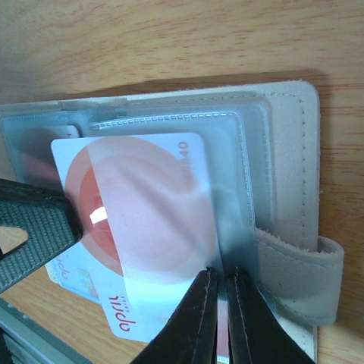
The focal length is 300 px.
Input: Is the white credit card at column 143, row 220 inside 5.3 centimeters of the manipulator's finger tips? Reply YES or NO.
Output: YES
